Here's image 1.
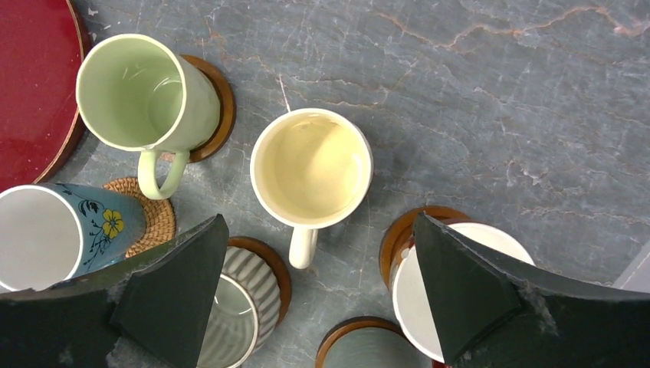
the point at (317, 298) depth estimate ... 34.8 cm.
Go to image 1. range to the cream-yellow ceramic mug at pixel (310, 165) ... 32.8 cm.
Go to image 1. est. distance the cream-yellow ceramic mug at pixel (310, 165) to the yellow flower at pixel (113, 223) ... 17.9 cm.
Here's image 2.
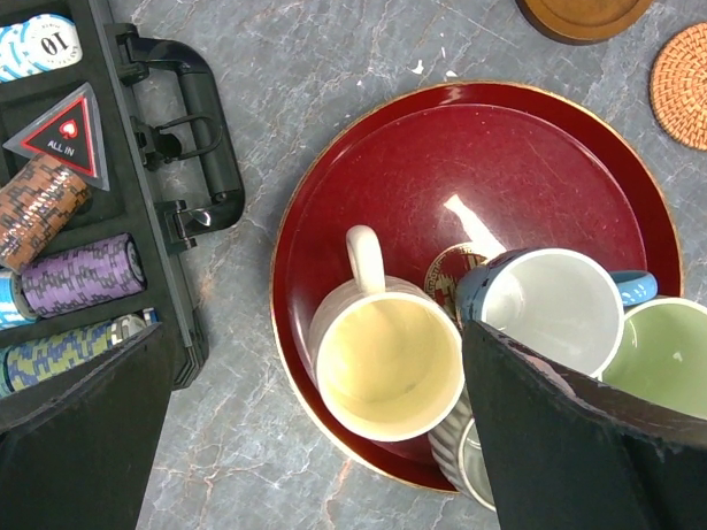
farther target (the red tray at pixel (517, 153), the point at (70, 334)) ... The red tray at pixel (517, 153).
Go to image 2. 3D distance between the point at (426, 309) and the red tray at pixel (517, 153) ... 15.1 cm.
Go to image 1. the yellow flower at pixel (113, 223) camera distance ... 27.3 cm.
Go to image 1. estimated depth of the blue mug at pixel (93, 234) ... 25.0 cm.
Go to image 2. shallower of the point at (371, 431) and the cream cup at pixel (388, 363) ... The point at (371, 431).
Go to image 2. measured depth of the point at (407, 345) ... 37.9 cm.
